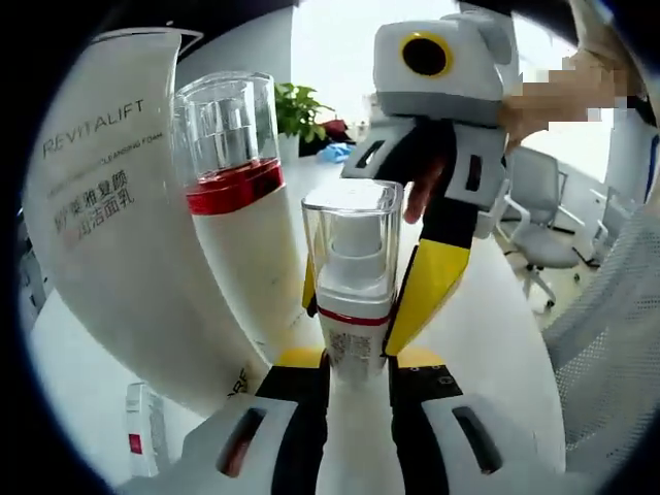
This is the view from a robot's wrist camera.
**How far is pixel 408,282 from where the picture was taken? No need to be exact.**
It's about 0.08 m away.

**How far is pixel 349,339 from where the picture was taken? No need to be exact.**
It's about 0.08 m away.

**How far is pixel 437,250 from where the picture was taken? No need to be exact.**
It's about 0.08 m away.

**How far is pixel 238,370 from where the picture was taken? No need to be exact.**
It's about 0.07 m away.

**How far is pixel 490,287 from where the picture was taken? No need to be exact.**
It's about 0.19 m away.

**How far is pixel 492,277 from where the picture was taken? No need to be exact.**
It's about 0.20 m away.

